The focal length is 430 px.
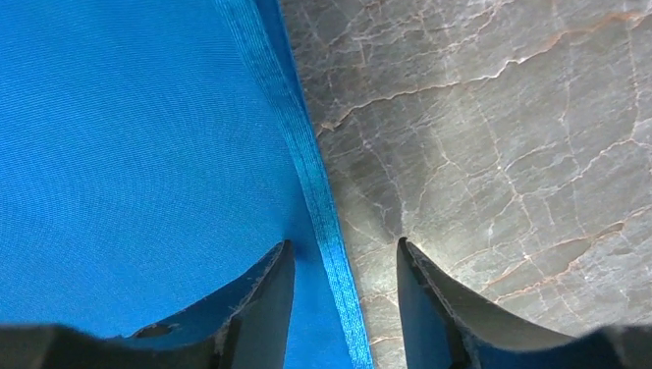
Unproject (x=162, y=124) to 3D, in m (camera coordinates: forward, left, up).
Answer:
(0.130, 0.048, 0.018)

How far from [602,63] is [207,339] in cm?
13.0

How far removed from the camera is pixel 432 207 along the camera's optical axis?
0.148 m

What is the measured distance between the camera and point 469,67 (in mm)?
123

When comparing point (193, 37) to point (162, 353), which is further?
point (193, 37)

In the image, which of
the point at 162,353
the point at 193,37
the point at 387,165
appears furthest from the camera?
the point at 387,165

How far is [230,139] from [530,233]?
113 millimetres

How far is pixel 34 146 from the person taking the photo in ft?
0.437

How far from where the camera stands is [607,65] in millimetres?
123

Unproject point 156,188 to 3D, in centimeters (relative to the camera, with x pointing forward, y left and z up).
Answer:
(14.2, 5.5, -0.2)

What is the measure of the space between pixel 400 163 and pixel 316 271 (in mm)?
53

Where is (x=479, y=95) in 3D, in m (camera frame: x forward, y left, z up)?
(0.127, -0.047, 0.027)

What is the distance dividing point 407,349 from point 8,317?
0.512 ft

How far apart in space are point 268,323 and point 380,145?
0.216 ft

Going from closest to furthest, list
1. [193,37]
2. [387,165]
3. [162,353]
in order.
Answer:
[162,353] → [193,37] → [387,165]

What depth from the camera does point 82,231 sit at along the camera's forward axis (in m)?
0.150

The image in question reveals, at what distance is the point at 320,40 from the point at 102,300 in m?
0.129

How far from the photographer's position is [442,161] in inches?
5.46

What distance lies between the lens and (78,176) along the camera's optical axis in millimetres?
139

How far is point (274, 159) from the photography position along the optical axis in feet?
0.449

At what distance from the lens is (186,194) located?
14.3 centimetres

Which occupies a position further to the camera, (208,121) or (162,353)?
(208,121)

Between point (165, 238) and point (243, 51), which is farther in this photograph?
point (165, 238)
